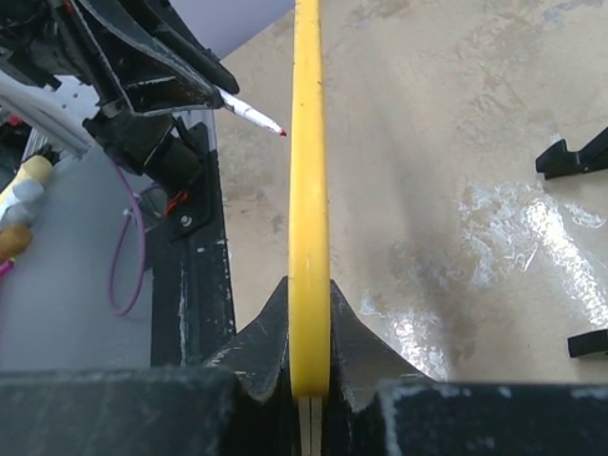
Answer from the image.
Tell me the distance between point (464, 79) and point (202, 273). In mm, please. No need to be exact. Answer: 355 millimeters.
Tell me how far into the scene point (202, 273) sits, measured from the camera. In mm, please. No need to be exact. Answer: 566 millimeters.
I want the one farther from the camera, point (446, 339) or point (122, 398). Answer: Point (446, 339).
